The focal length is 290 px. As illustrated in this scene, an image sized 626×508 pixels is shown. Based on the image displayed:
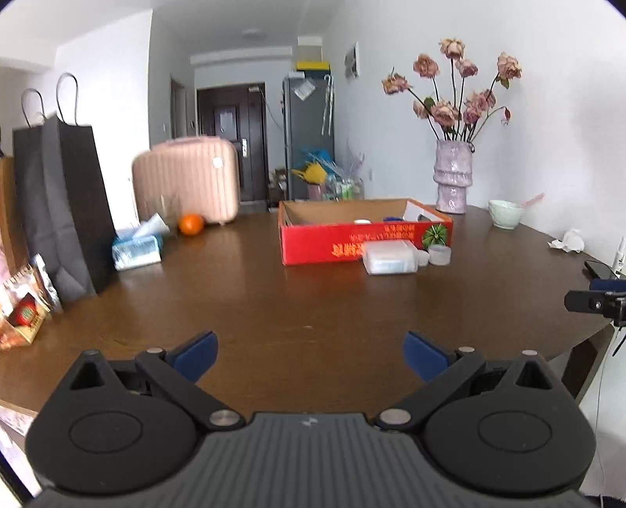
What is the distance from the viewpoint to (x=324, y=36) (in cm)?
286.0

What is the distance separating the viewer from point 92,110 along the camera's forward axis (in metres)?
2.040

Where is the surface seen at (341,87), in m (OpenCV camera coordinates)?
(0.302, -1.737, 2.538)

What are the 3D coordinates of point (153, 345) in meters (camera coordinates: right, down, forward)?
(-0.182, 0.097, 0.292)

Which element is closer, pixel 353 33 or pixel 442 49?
pixel 442 49

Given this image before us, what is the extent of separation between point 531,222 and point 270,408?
897 mm

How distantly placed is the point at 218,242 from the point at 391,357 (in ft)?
1.570

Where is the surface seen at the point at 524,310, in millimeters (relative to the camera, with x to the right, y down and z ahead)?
(295, 69, 322)

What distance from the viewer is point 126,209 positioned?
8.247 ft

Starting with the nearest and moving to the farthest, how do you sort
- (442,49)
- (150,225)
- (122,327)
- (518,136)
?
(122,327) < (150,225) < (442,49) < (518,136)

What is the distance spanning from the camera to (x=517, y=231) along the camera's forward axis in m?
0.668

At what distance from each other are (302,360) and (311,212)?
456 millimetres

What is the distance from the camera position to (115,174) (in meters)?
2.356

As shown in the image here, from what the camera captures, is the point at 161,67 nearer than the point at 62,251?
No

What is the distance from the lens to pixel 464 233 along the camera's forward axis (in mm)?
654

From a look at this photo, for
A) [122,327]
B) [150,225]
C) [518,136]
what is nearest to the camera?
[122,327]

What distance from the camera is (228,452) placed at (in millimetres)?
46

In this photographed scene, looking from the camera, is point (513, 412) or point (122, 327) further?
point (122, 327)

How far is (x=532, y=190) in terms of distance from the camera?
68.6 centimetres

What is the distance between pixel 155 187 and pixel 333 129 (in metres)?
2.753

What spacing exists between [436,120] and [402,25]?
1.130 m

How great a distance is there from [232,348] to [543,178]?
0.898 metres

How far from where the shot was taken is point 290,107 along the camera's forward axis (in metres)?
2.869
